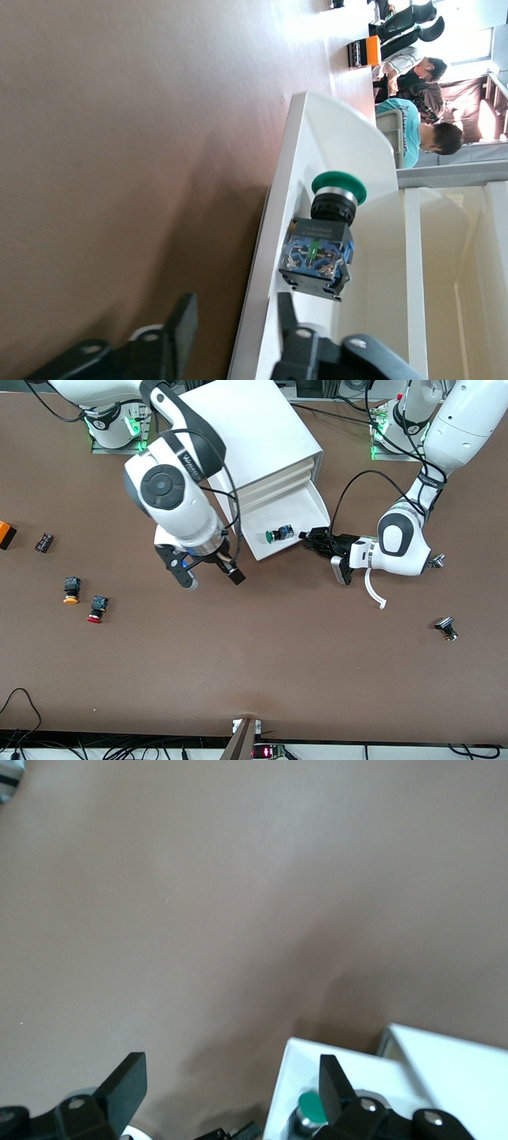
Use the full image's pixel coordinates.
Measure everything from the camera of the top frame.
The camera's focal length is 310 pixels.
From the fingertips, the distance to the button near (326, 229) comes to 8.2 centimetres.
In the tool frame, the up-or-down offset from the tool line to the drawer near (277, 237) is 3.1 centimetres up.
Seen from the wrist camera, the drawer near (277, 237) is offset from the fingertips by 2.4 centimetres to the right.
In the pointing direction, the distance still to close between the jaws and the drawer near (277, 237) is 3.3 centimetres.
